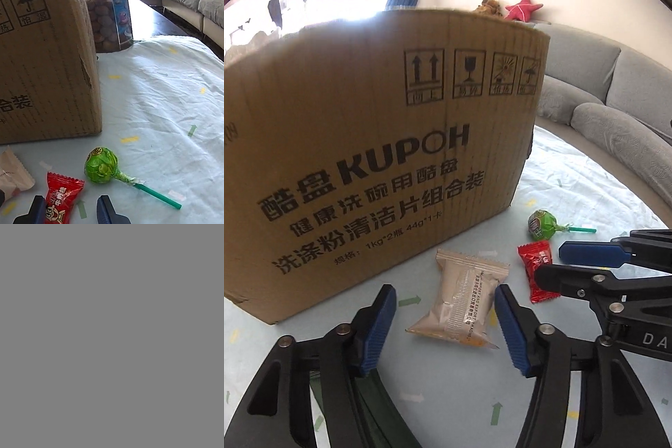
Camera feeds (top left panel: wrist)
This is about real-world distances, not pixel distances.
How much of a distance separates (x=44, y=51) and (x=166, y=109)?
0.129 m

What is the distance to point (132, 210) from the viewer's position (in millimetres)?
115

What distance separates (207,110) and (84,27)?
14.7 centimetres

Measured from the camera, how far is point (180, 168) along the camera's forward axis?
0.137m

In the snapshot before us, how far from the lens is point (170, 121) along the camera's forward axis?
0.564ft

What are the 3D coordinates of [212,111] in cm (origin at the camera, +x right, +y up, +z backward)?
(10.9, 0.6, -17.9)

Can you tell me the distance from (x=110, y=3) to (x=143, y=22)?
190 mm

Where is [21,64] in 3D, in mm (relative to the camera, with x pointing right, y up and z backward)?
(-53, 32, -102)

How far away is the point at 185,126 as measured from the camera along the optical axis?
0.167 metres

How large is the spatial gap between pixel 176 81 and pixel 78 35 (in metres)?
0.153

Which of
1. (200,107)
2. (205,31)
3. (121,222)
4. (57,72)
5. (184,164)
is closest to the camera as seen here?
(121,222)

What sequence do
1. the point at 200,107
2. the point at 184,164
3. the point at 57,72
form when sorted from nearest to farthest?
the point at 57,72, the point at 184,164, the point at 200,107

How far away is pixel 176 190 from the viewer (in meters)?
0.124

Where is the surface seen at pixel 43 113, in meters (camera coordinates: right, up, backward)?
(-0.052, 0.000, -0.135)

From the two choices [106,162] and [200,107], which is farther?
[200,107]

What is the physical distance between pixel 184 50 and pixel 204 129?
150mm

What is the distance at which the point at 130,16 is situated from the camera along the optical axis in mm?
264

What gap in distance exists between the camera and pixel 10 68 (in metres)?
0.103

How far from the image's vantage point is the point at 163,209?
11.4cm

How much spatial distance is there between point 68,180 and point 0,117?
0.253 feet

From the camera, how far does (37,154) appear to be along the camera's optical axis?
0.153m

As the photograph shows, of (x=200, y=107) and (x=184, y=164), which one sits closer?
(x=184, y=164)
